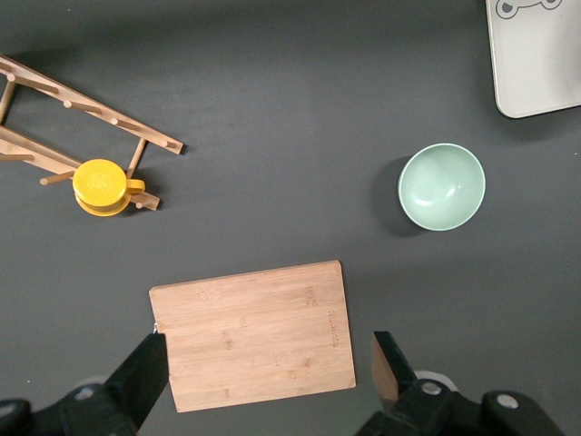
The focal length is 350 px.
Give the pixel coordinates of the board. Write can't see it for anything that's not in the picture.
Answer: [254, 331]
Looking at this photo, what's the depth of the spot at [394, 19] in meters?
Answer: 0.552
Give the depth of the spot at [114, 74] relative to the camera. Answer in meters.
Answer: 0.556
